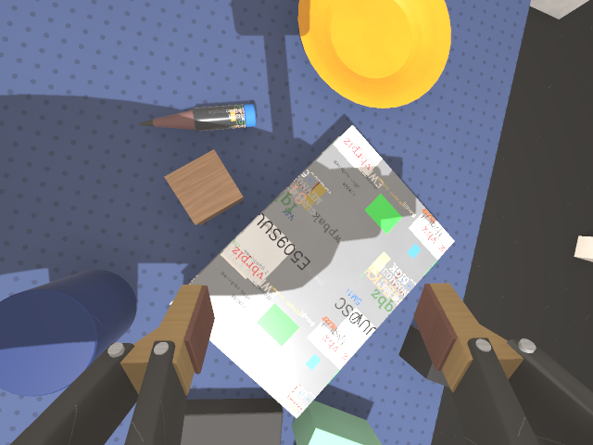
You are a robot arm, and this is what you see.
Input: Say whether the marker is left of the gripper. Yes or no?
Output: Yes
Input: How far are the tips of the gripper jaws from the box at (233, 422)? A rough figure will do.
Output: I estimate 163 millimetres.
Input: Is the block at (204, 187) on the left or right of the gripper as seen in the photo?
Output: Left, as far as I can tell.
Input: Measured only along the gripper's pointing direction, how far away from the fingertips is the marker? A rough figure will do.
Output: 143 millimetres in the pointing direction.
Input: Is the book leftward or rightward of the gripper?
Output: I'd say right.
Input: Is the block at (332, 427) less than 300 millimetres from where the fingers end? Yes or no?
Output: Yes
